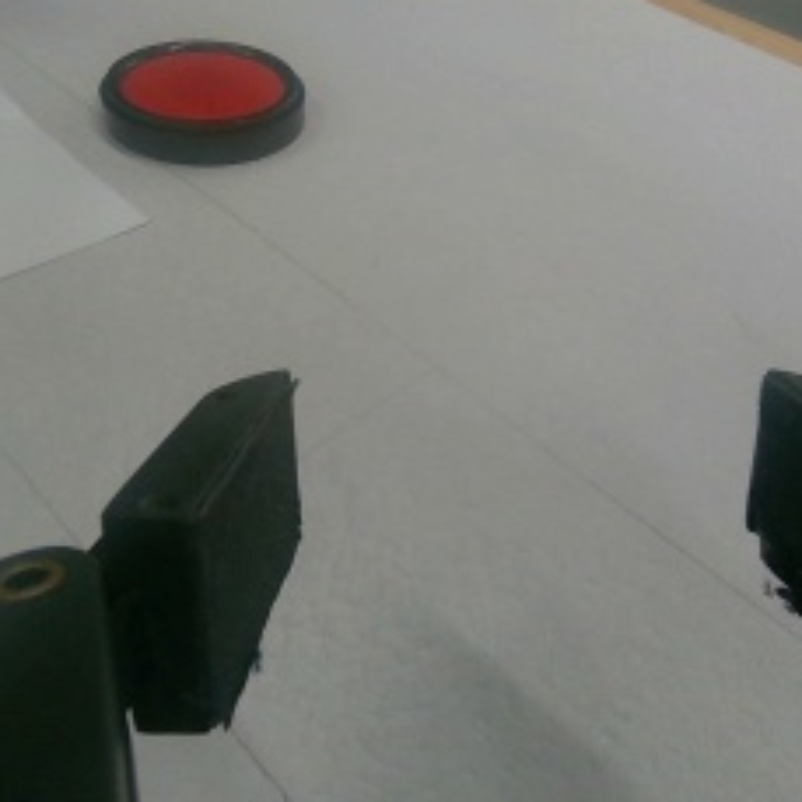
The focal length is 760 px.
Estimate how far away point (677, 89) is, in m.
0.341
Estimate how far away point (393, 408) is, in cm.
18.9
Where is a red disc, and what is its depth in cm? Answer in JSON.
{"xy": [187, 85], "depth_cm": 26.4}
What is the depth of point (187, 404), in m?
0.182
